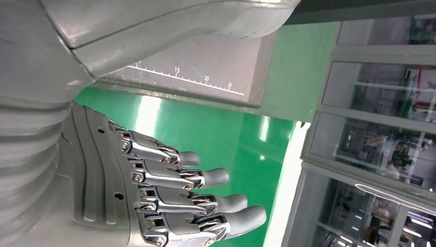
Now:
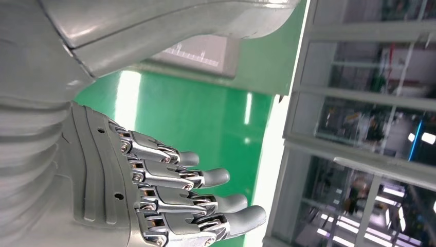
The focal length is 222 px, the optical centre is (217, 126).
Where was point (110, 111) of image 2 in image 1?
hidden
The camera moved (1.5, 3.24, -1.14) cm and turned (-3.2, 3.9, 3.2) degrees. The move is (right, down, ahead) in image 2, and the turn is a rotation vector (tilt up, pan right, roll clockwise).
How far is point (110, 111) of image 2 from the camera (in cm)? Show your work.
Same point in image 1: hidden, so can't triangulate
Depth by eye ~ 32.2 cm
